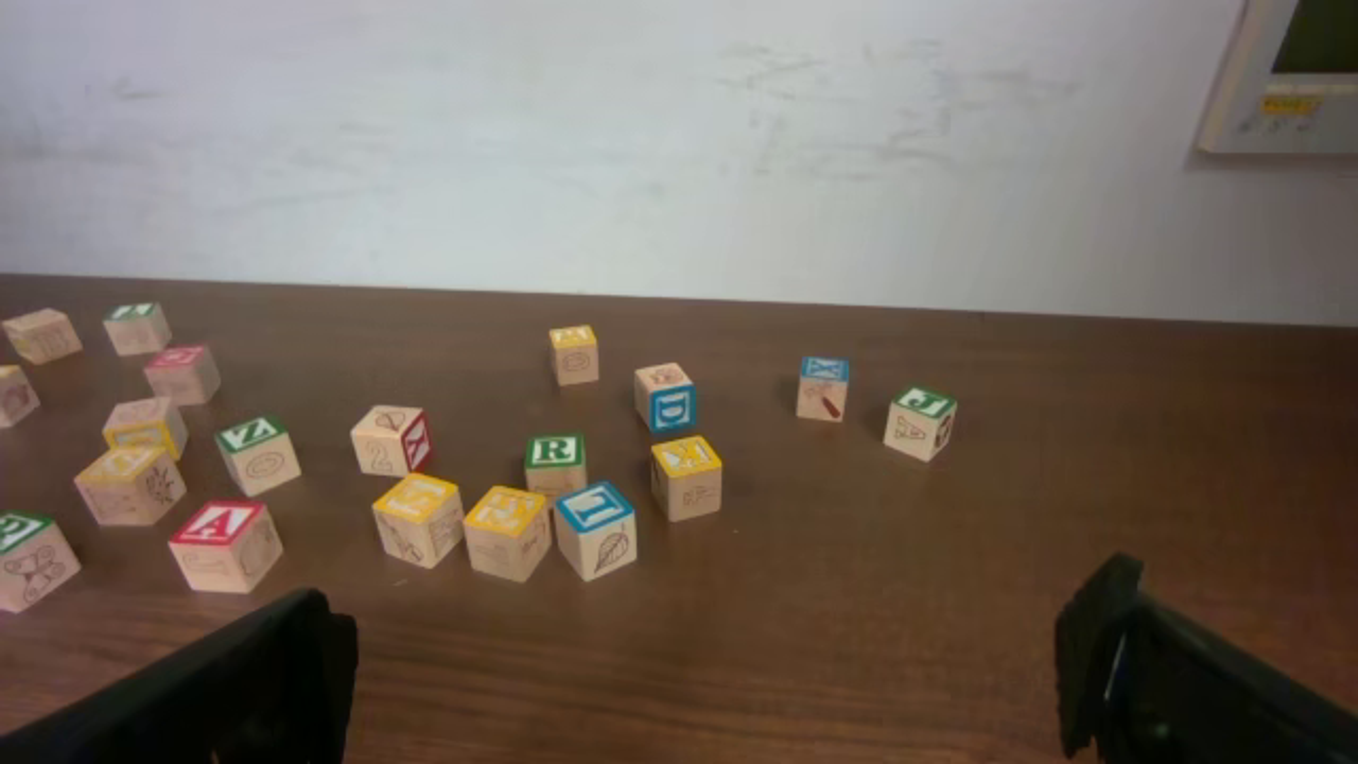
Could you tell me the width of the wooden letter block at (416, 510)?
4.4 centimetres
